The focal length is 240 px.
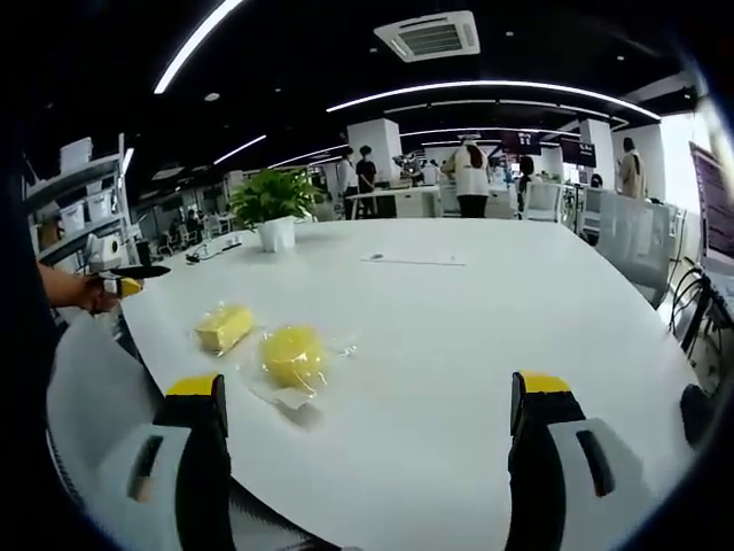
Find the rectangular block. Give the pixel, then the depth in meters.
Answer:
(224, 327), 0.327 meters

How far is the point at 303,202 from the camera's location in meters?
0.882

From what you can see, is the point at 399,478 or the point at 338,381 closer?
the point at 399,478

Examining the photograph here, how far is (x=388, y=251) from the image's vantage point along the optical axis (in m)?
0.704

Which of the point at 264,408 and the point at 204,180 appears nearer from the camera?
the point at 264,408

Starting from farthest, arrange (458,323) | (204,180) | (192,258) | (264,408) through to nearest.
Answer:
1. (204,180)
2. (192,258)
3. (458,323)
4. (264,408)

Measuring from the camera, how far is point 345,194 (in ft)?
12.075

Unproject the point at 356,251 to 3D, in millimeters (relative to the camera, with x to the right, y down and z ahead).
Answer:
(-40, -61, 746)

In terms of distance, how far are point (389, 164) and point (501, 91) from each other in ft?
10.001

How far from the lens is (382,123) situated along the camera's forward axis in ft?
15.700

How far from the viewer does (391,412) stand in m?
0.212

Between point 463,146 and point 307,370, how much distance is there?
8.917ft

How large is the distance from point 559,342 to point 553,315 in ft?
0.233

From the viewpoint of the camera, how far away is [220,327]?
32.4 cm

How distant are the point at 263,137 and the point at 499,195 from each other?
4.792m

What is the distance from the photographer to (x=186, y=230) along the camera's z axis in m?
4.715

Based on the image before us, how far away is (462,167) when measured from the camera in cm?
229.0

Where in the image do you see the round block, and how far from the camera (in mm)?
[294,355], 256 mm

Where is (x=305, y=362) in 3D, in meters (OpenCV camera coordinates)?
(-0.070, 0.100, 0.249)
